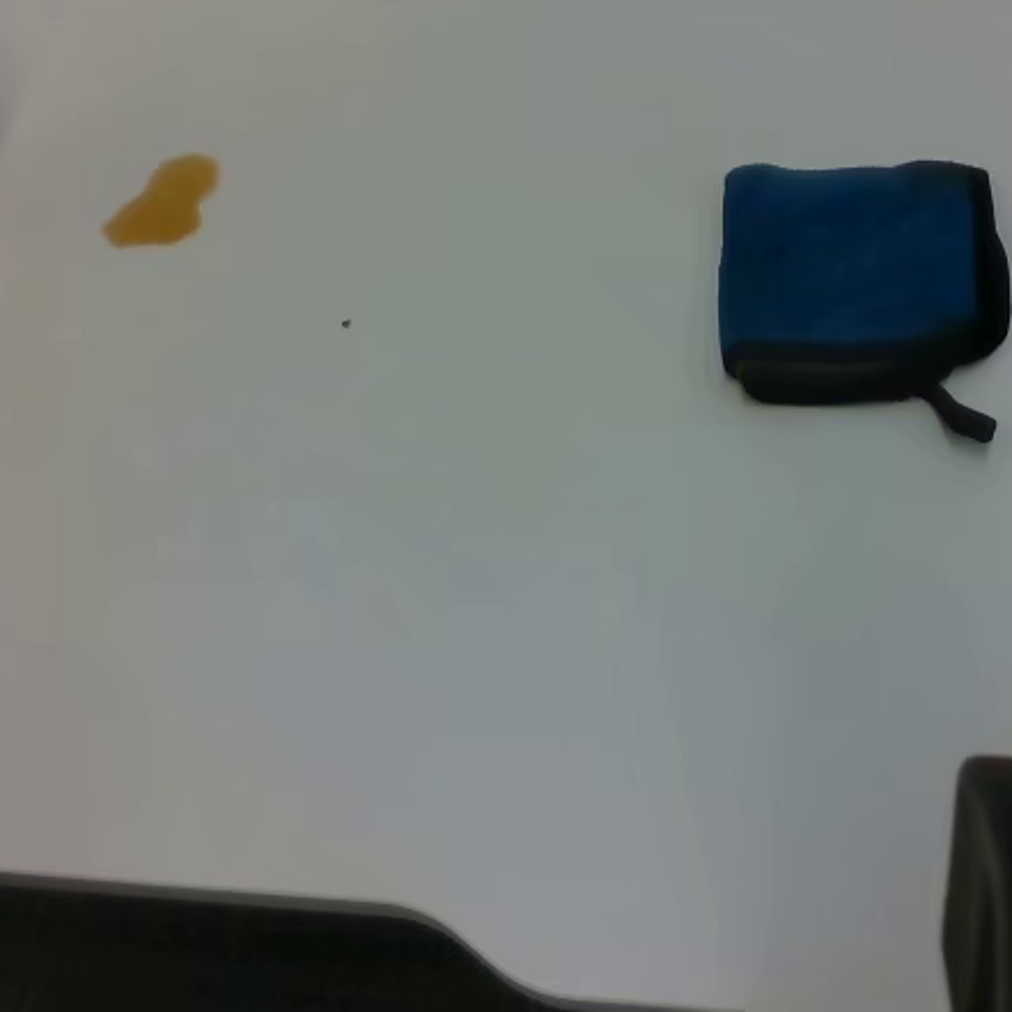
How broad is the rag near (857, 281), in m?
I'd say 0.116 metres.
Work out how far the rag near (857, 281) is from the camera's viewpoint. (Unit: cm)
It's 57.6 centimetres away.
